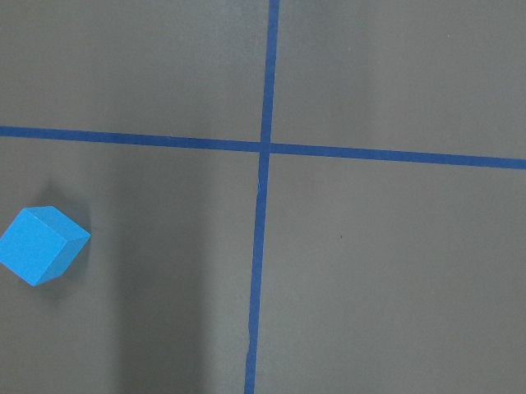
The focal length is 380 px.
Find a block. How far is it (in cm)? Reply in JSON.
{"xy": [43, 240], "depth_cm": 32.2}
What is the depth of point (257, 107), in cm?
38.3
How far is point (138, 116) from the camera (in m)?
0.38
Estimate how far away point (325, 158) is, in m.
0.39
